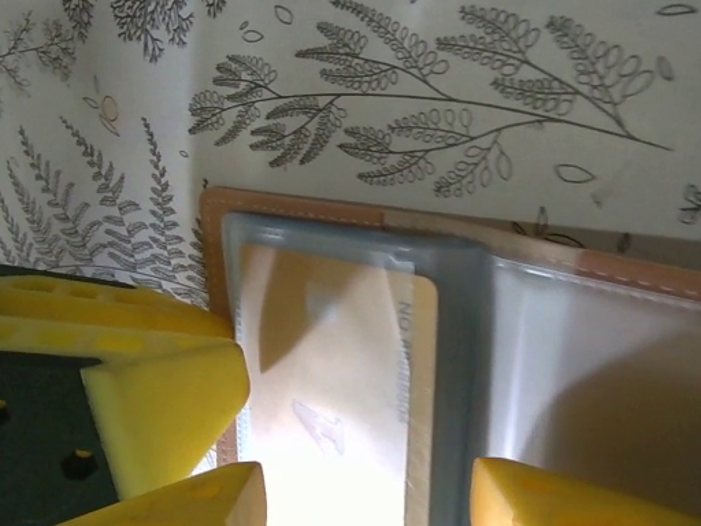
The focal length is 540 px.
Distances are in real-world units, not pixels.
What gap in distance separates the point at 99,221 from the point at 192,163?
54 millimetres

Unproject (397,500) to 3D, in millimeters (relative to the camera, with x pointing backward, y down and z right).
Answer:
(-114, 52, 10)

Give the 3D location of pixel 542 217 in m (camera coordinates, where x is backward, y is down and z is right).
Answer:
(-0.097, -0.008, 0.035)

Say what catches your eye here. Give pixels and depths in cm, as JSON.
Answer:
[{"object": "credit card", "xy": [333, 366], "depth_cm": 11.8}]

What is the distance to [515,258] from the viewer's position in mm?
101

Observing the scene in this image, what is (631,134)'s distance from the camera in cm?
8.5

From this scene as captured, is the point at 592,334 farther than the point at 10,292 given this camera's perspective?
No

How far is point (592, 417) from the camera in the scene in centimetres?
9.7

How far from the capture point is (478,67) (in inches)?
3.82

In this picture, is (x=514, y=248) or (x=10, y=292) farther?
(x=10, y=292)

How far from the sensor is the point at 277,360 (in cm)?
13.0

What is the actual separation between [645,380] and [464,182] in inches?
1.89

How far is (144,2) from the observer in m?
0.142

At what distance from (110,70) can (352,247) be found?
0.328 feet

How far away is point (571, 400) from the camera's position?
0.323 ft

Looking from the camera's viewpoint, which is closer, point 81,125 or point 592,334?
point 592,334

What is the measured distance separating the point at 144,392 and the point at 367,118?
2.77 inches

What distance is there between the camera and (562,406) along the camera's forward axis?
0.100m
